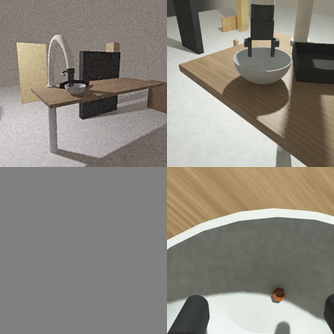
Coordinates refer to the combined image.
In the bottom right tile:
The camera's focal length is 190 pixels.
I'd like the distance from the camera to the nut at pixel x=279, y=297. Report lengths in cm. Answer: 16.2
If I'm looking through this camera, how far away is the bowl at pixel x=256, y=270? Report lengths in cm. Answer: 15.6
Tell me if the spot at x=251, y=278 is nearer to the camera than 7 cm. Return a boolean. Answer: false
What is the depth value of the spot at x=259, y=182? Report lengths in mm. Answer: 136
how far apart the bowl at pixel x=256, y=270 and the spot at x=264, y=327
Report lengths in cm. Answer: 5.9
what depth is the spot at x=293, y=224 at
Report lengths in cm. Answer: 10.9
